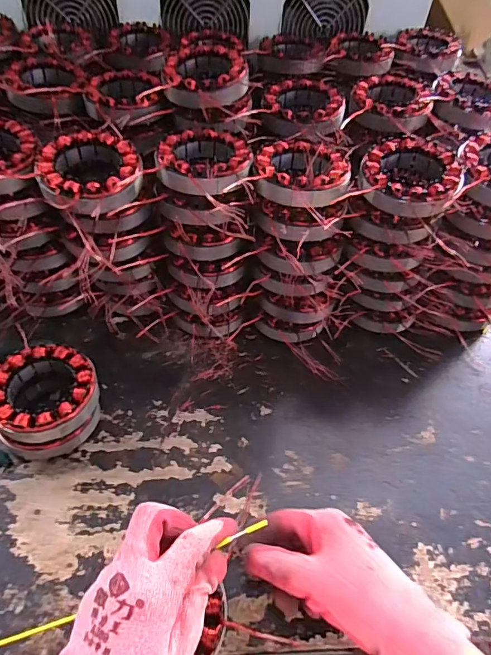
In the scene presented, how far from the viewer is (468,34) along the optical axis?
36.49 inches

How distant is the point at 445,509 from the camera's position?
0.396m

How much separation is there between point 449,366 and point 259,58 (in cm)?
45.2

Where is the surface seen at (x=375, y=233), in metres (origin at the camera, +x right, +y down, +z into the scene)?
(0.124, -0.090, 0.428)

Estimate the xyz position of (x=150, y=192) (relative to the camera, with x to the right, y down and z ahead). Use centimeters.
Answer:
(-8.9, -12.7, 42.2)

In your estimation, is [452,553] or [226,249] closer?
[452,553]

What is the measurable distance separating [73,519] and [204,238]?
0.886 feet

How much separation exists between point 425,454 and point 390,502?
63mm

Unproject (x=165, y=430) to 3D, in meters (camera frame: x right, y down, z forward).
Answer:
(-0.077, 0.099, 0.430)

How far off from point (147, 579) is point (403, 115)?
1.591 ft

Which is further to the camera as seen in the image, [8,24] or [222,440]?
[8,24]

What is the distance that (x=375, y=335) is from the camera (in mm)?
516

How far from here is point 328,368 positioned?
1.558 feet

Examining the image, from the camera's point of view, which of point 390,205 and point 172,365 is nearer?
point 390,205

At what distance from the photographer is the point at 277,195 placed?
0.396 metres

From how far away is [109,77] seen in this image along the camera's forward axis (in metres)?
0.488

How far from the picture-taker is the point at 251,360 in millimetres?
489

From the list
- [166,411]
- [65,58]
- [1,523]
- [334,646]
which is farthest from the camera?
[65,58]

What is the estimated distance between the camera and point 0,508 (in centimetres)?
37.5

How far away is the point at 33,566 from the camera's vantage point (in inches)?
13.66

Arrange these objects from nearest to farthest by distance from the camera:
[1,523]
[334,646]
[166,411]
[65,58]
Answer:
[334,646] → [1,523] → [166,411] → [65,58]

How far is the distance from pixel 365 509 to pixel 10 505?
303 mm

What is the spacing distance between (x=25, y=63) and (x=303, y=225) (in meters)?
0.368
